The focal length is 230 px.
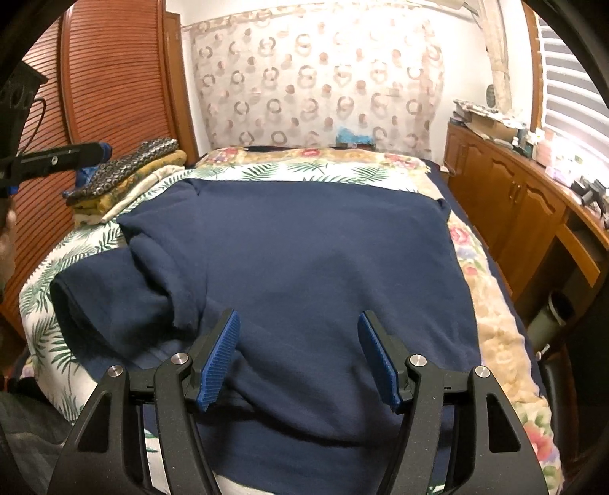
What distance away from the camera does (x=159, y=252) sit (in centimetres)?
18.7

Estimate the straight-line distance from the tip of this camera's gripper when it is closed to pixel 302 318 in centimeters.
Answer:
2.5

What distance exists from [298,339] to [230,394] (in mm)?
55

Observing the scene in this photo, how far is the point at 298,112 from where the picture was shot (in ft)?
5.991

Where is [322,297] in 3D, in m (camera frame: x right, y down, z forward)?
(0.018, 0.031, 0.164)

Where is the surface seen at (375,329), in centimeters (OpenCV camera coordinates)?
(3.3, 3.2, 9.2)

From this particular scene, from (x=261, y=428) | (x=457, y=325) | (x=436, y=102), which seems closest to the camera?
(x=261, y=428)

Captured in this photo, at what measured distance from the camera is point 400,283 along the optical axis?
158 millimetres

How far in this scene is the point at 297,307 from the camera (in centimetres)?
16.1

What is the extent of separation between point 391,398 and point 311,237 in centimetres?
16.9

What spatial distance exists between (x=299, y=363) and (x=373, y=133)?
211.7 cm

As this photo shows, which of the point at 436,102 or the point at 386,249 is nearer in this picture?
the point at 386,249

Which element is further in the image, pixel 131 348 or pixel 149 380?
pixel 131 348

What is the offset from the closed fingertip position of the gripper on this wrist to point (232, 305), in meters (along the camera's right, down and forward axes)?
(-0.050, 0.003, 0.041)

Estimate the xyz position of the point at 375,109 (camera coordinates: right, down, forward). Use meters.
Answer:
(0.666, -1.229, 1.667)

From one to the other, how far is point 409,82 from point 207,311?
2.173 metres

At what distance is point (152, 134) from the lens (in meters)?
1.024

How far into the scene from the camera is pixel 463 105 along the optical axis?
46.84 inches

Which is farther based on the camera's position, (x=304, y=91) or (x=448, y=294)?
(x=304, y=91)

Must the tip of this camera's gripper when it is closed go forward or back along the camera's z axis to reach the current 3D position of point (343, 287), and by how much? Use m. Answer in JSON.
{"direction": "forward", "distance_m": 0.036}

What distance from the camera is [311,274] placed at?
182 millimetres

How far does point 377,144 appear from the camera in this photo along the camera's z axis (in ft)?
6.038

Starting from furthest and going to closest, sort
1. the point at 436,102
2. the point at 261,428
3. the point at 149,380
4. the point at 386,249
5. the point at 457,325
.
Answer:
the point at 436,102 > the point at 386,249 > the point at 457,325 > the point at 261,428 > the point at 149,380

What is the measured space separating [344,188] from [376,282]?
0.172 metres

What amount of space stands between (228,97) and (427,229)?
2.294 meters

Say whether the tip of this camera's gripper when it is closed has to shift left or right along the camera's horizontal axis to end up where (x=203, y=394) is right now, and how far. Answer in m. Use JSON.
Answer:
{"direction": "left", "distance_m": 0.031}

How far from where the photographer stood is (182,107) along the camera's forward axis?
1.704 m
